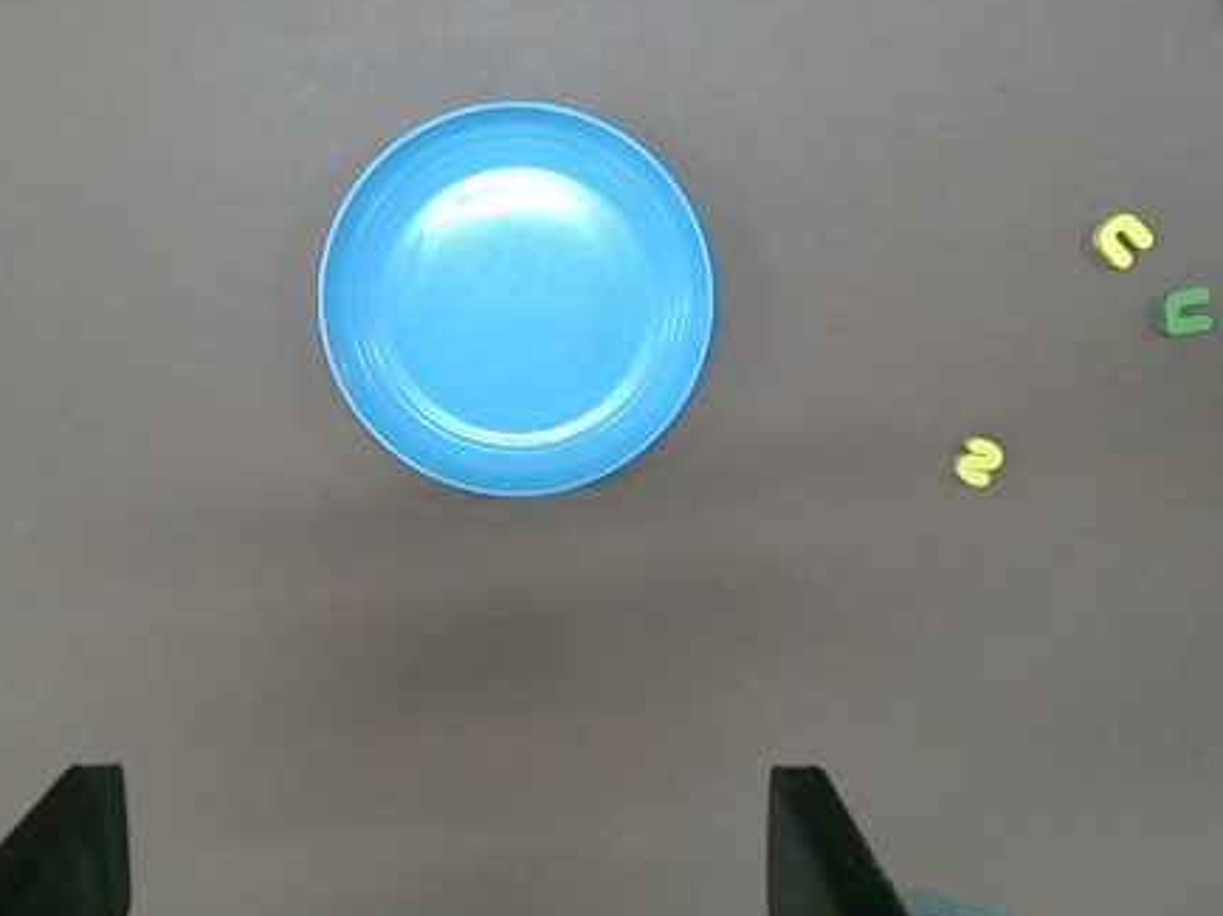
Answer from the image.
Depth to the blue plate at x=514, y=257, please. 56.0 centimetres
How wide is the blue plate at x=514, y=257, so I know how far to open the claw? 19.4 centimetres
